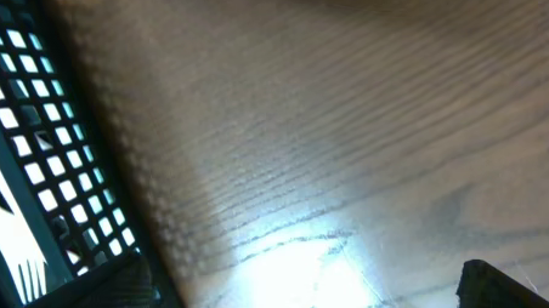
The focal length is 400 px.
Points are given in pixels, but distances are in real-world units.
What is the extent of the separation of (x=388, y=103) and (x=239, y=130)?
8.4cm

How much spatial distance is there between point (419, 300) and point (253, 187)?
0.396 ft

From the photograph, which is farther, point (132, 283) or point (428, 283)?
point (428, 283)

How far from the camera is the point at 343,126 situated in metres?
0.217

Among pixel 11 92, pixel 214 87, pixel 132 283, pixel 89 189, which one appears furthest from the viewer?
pixel 214 87

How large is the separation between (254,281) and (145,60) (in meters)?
0.145

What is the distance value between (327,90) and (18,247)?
0.204 meters

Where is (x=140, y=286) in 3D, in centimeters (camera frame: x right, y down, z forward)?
(-3.1, 3.1, 9.6)

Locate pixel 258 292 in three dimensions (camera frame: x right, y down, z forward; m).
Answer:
(-0.009, 0.085, 0.244)

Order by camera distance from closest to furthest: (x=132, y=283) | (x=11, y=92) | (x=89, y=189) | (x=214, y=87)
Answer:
(x=132, y=283)
(x=11, y=92)
(x=89, y=189)
(x=214, y=87)

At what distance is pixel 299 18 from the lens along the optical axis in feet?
0.684

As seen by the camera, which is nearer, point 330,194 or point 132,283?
point 132,283

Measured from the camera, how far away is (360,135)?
0.217 m

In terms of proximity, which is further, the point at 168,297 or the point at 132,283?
the point at 168,297

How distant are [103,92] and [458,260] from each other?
22.6cm

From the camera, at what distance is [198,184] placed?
0.767 feet

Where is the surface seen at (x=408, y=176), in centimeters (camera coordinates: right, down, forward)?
(7.6, 1.3, 21.9)

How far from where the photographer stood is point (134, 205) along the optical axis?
0.782 ft

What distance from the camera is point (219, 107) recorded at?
0.732 feet

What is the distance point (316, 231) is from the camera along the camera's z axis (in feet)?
0.759

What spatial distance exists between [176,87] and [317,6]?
89mm

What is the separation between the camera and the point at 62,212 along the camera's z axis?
16.7 cm

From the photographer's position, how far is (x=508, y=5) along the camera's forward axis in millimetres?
195
